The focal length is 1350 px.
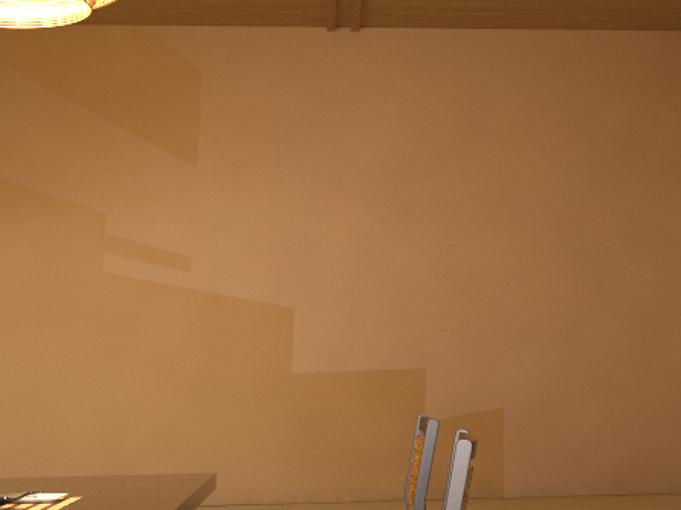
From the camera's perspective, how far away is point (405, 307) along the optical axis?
23.4ft

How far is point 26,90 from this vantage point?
7.23 meters

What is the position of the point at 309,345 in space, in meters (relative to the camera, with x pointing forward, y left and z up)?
(7.12, 0.16, -0.48)

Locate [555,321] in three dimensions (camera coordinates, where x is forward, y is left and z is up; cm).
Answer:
(714, -114, -35)

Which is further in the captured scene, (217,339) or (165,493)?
(217,339)

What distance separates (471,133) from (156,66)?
1.68m

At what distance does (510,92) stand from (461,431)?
436cm

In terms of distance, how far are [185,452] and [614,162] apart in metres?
2.74

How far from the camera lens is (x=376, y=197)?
719 centimetres

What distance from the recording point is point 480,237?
718 cm

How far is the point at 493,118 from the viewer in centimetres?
723

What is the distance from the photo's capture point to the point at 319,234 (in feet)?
23.5

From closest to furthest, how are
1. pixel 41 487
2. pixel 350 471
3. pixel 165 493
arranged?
pixel 165 493, pixel 41 487, pixel 350 471

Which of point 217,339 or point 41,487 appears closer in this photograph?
point 41,487

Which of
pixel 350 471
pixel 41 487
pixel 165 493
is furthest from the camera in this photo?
pixel 350 471

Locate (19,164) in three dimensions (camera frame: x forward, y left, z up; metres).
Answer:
(7.19, 1.64, 0.46)

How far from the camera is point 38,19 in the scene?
4023 mm

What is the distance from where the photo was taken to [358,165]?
7.20 meters

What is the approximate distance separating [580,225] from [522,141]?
55cm

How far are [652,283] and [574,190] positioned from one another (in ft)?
2.14

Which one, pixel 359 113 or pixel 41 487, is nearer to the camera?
pixel 41 487

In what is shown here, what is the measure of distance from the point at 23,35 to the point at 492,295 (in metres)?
2.77

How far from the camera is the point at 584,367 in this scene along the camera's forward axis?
23.4ft
